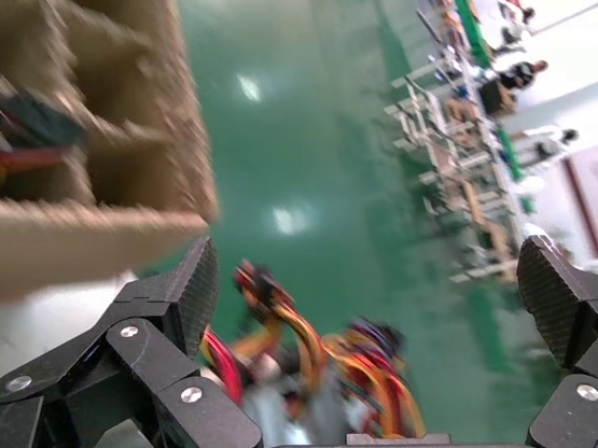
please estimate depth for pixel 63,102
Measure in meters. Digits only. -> 0.354
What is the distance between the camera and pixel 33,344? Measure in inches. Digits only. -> 20.5
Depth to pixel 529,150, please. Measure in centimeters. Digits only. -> 680.8
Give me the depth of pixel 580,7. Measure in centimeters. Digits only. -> 763.5
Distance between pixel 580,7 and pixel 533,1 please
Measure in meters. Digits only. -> 0.770
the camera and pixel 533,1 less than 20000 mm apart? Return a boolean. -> true
